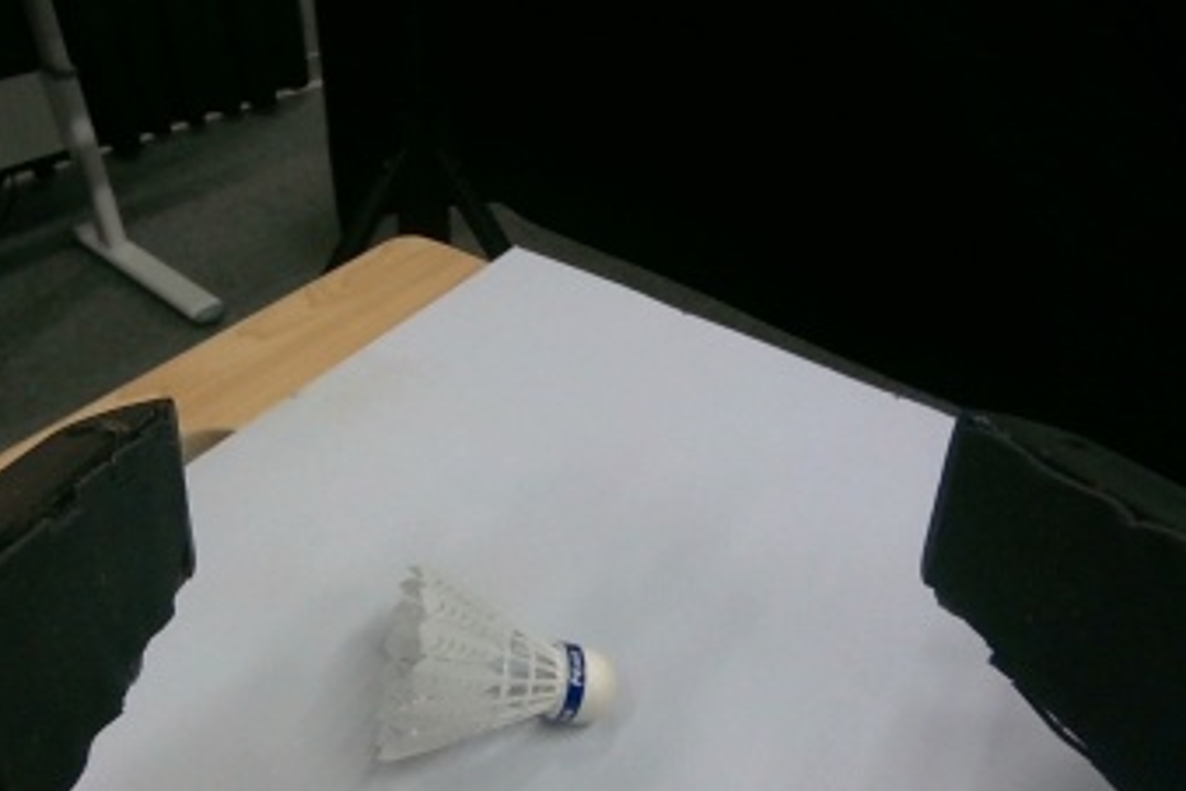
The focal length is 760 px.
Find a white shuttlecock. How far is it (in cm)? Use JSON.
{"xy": [491, 673], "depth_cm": 23.6}
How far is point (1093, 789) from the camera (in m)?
0.256
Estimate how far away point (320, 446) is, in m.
0.367
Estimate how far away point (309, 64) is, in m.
2.523
